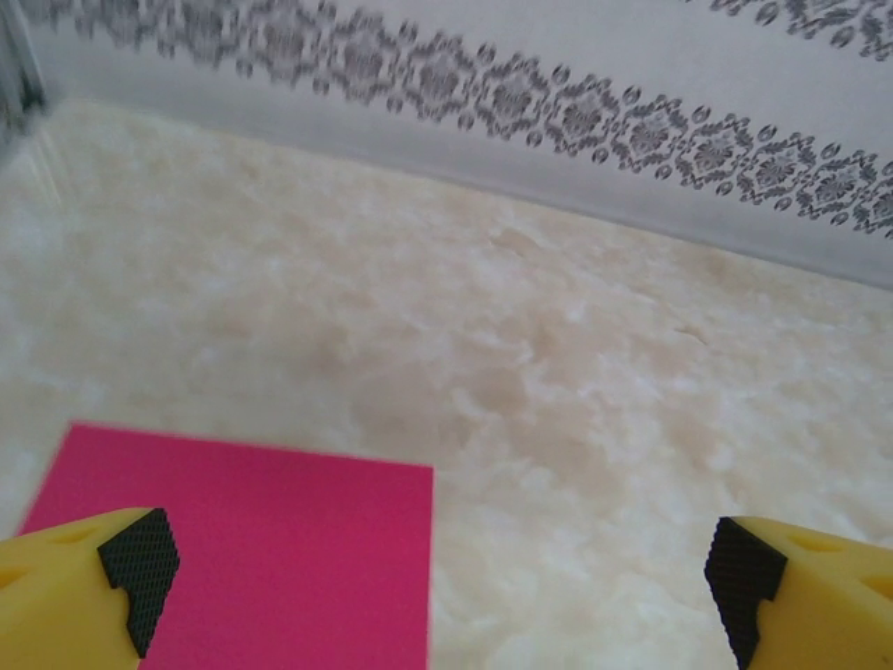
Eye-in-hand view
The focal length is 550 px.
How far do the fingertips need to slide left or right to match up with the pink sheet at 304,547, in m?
0.067 m to the left.
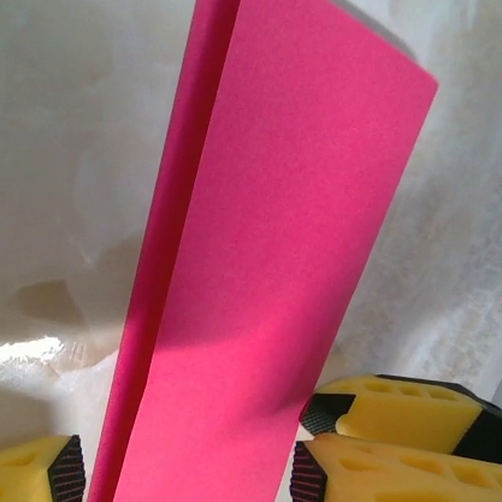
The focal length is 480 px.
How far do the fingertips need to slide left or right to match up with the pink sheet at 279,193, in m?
0.022 m to the right.
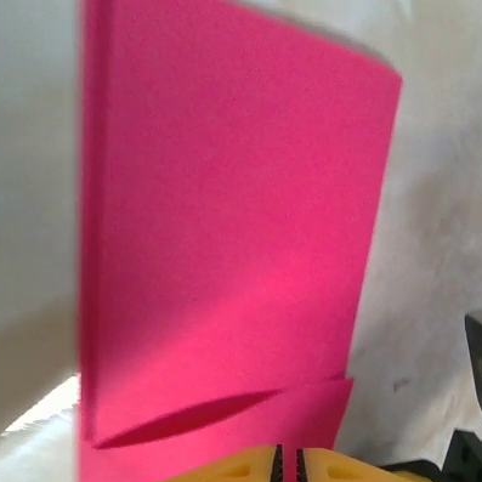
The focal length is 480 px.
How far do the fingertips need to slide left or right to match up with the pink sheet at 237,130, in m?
0.013 m to the left.
